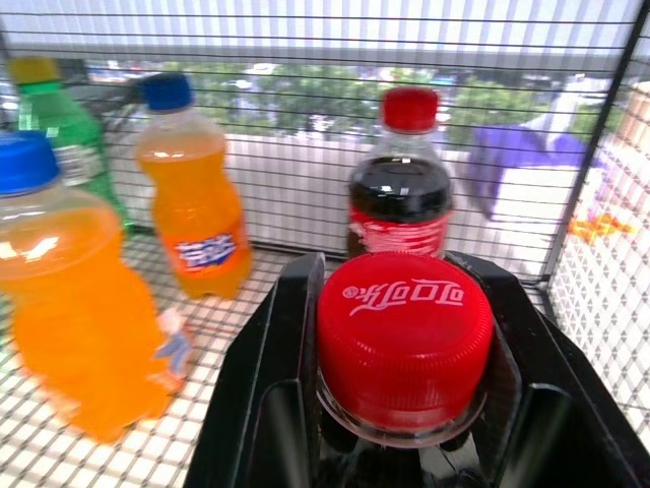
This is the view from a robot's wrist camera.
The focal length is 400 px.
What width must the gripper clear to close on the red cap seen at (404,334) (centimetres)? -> Just about 2.8 centimetres.
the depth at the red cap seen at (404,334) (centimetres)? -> Roughly 6.4 centimetres from the viewpoint.
